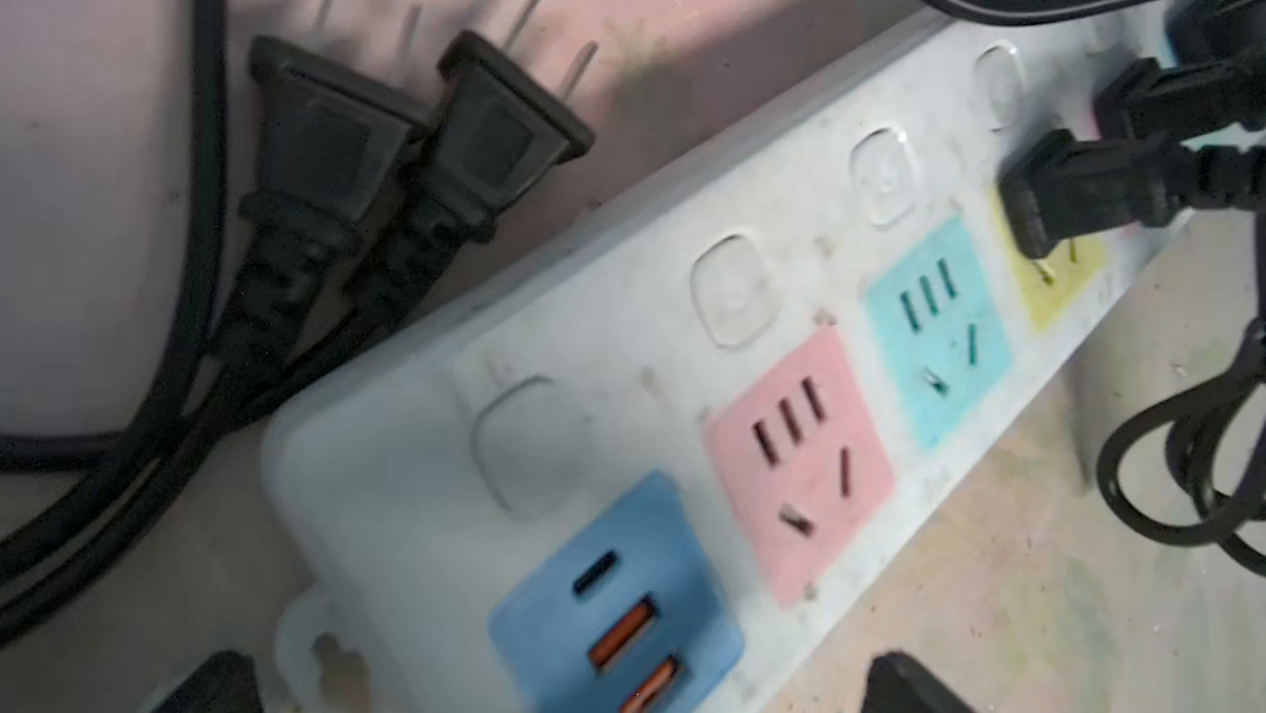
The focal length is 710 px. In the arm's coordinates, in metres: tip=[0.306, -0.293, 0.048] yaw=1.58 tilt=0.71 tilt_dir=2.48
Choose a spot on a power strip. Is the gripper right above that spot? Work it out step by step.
Power strip: pixel (599, 494)
Going straight down, the gripper lands at: (559, 653)
Error right in the picture ≈ 0.006 m
Error up in the picture ≈ 0.020 m
Picture right, in the arm's axes = (cos(yaw), sin(yaw)) = (cos(1.58), sin(1.58)) = (-0.009, 1.000)
Picture up, in the arm's axes = (-sin(yaw), cos(yaw)) = (-1.000, -0.009)
Move = error right · picture right + error up · picture up = 0.006 · (-0.009, 1.000) + 0.020 · (-1.000, -0.009) = (-0.020, 0.006) m
Target = tip + move = (0.306, -0.293) + (-0.020, 0.006) = (0.286, -0.287) m
Length of the move = √((-0.020)² + 0.006²) = 0.021 m
Lined up (within 0.02 m)? 0.021 ≥ 0.02, so no
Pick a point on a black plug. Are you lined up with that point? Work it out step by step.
Black plug: pixel (507, 129)
Going straight down, the gripper lands at: (559, 653)
Error right in the picture ≈ 0.000 m
Error up in the picture ≈ 0.072 m
Picture right, in the arm's axes = (cos(yaw), sin(yaw)) = (cos(1.58), sin(1.58)) = (-0.009, 1.000)
Picture up, in the arm's axes = (-sin(yaw), cos(yaw)) = (-1.000, -0.009)
Move = error right · picture right + error up · picture up = 0.000 · (-0.009, 1.000) + 0.072 · (-1.000, -0.009) = (-0.072, -0.001) m
Target = tip + move = (0.306, -0.293) + (-0.072, -0.001) = (0.234, -0.294) m
Length of the move = √((-0.072)² + (-0.001)²) = 0.072 m
Lined up (within 0.02 m)? 0.072 ≥ 0.02, so no
